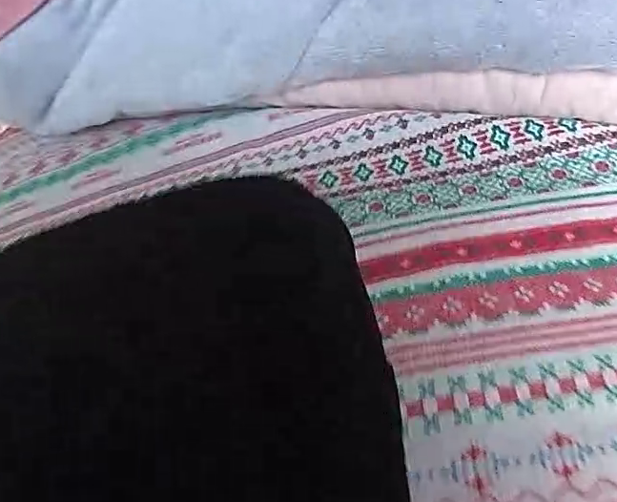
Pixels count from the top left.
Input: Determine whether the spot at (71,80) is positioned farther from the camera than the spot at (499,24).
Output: yes
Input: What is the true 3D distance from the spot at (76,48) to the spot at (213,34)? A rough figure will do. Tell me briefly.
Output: The distance is about 10 cm.
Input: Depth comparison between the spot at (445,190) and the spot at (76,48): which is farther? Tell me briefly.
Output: I'd go with the spot at (76,48).
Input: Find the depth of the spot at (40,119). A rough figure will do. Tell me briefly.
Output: About 40 cm.
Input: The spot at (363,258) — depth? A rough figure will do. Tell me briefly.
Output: That's 26 cm.
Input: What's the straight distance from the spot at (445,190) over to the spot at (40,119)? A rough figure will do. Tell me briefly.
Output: About 29 cm, straight-line.
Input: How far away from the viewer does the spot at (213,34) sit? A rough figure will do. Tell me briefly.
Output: 32 cm from the camera.
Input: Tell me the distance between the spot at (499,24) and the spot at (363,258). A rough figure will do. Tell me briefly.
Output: Somewhere around 13 cm.
